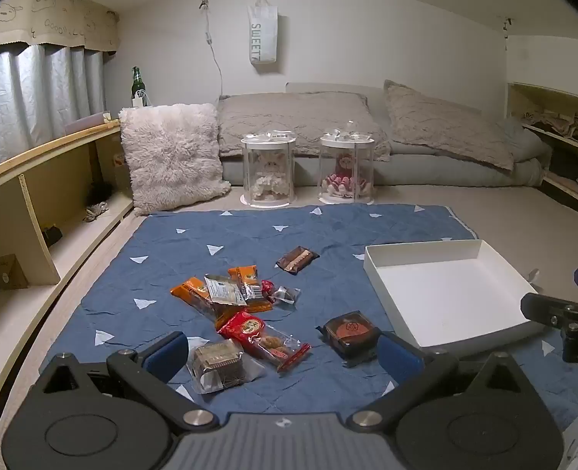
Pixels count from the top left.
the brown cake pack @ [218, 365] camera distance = 315 millimeters
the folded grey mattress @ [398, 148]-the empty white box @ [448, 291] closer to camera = the empty white box
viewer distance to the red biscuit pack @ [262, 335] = 388 millimeters
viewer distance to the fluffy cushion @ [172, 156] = 838 millimeters
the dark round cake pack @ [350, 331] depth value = 389 millimeters
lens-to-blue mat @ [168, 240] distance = 673 millimeters
